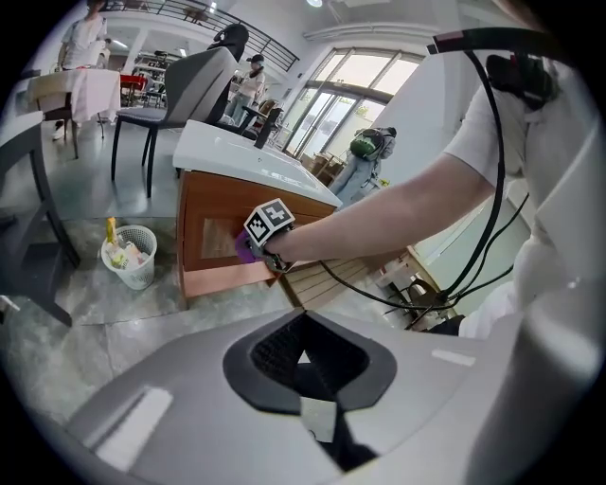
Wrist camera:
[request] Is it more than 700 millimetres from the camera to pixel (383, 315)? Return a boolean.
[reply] True
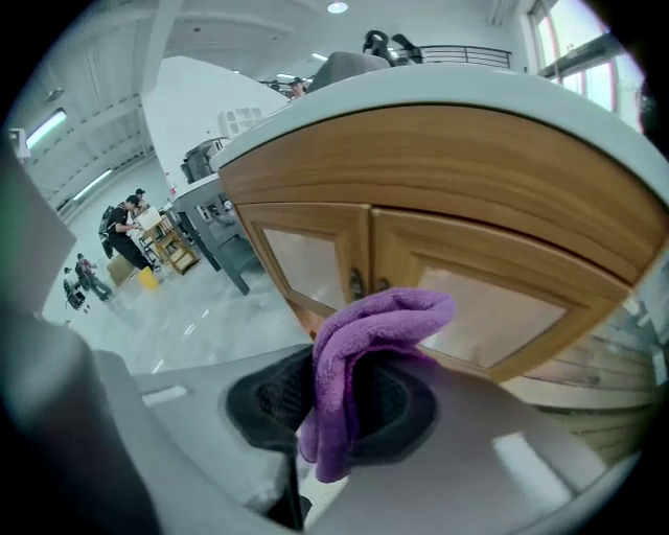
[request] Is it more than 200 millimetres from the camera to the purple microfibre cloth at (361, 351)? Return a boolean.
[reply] False
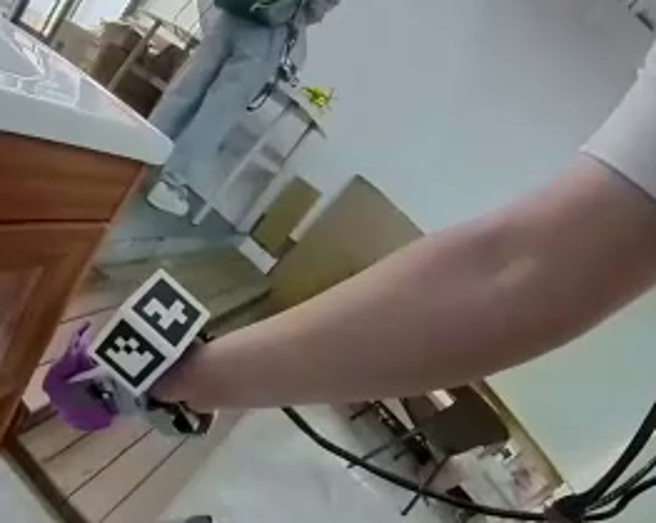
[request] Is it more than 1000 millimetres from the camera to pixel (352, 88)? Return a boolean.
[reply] True
